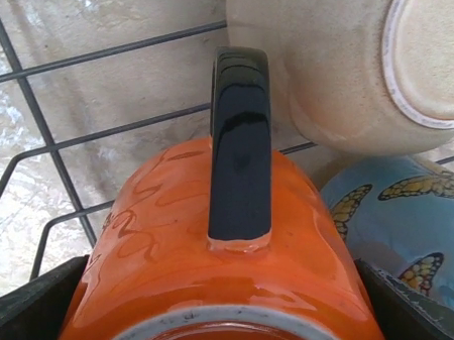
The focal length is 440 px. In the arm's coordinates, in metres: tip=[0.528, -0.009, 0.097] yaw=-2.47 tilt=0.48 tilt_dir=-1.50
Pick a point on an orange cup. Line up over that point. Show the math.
Orange cup: pixel (216, 294)
Where the gripper would land: (224, 266)
Gap right in the image ≈ -0.015 m
Gap up in the image ≈ 0.035 m, ignoring height (the point only appears below the landing spot because of the viewpoint)
Image right, in the arm's axes = (cos(yaw), sin(yaw)) = (cos(-2.47), sin(-2.47)) = (-0.783, -0.622)
Image up, in the arm's axes = (-sin(yaw), cos(yaw)) = (0.622, -0.783)
Move = gap right × image right + gap up × image up = -0.015 × (-0.783, -0.622) + 0.035 × (0.622, -0.783) = (0.034, -0.018) m
New position = tip + move = (0.528, -0.009) + (0.034, -0.018) = (0.562, -0.027) m
Length of the move = √(0.034² + (-0.018)²) = 0.038 m
Lined up to begin with (within 0.02 m)? 0.038 ≥ 0.02, so no
